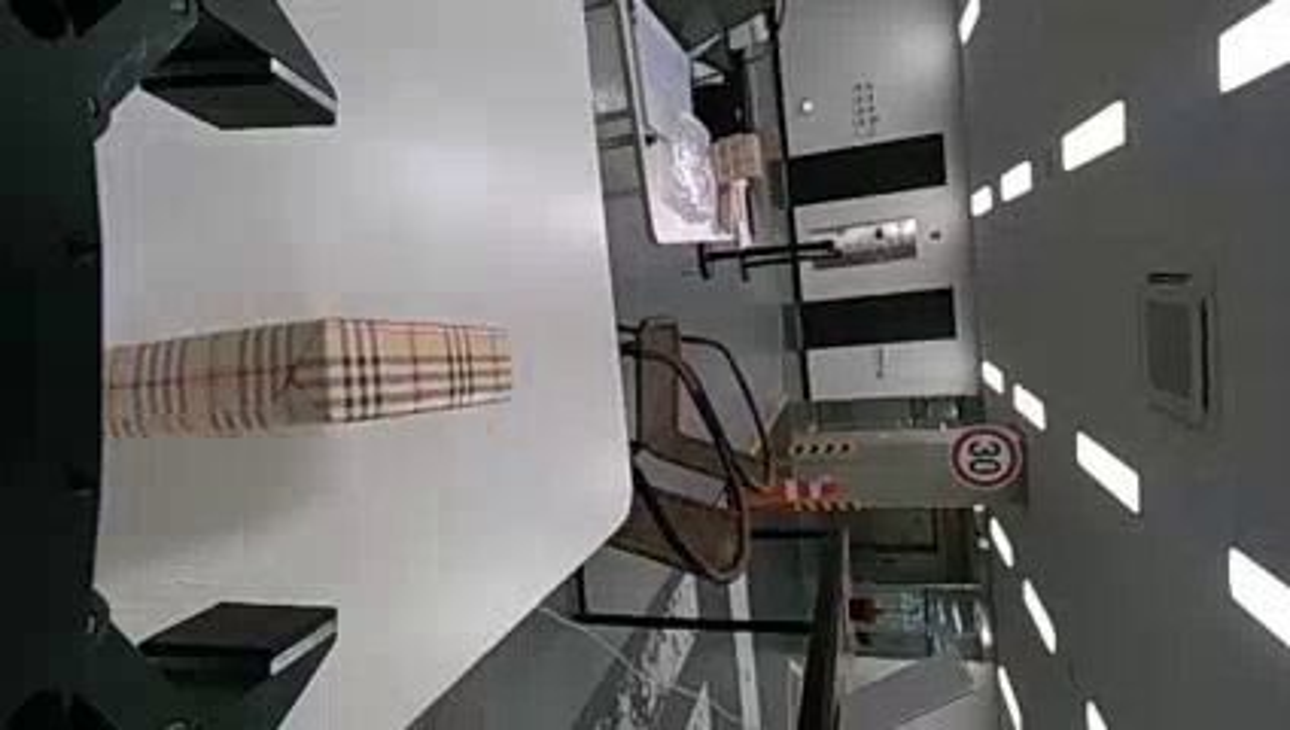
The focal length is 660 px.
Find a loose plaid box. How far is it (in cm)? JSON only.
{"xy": [403, 369], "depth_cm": 21.7}
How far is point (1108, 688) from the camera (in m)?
5.121
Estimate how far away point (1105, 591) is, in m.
4.997
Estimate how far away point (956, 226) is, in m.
9.385
